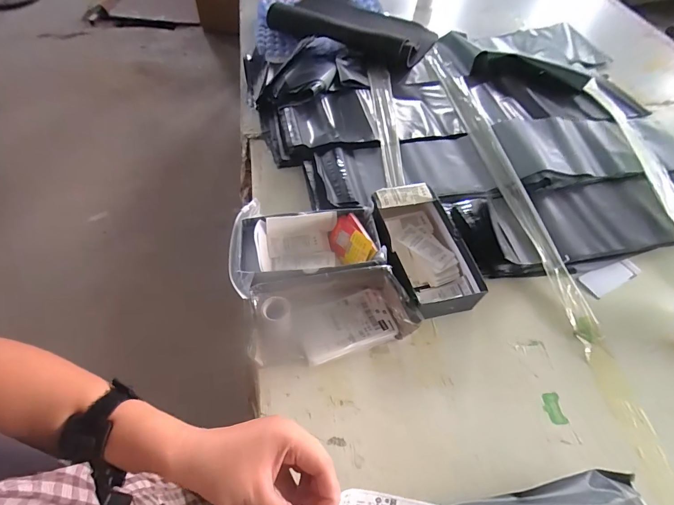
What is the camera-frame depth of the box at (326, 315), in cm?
51.9
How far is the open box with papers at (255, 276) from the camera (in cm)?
56.5
